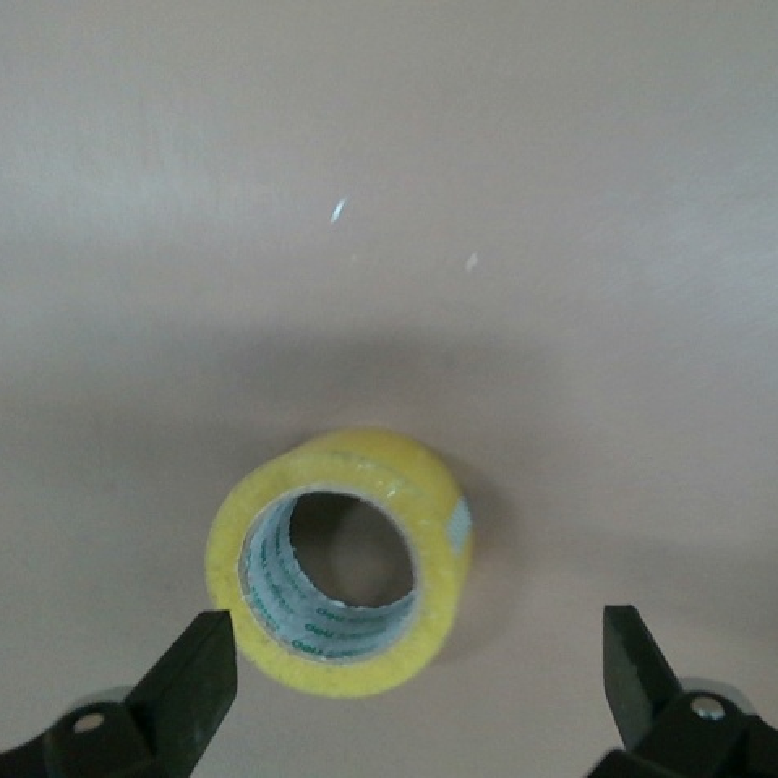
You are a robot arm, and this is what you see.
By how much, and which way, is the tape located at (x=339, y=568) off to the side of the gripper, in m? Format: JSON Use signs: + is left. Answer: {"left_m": 0.046}
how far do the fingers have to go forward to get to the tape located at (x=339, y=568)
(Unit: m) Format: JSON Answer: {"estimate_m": 0.133}
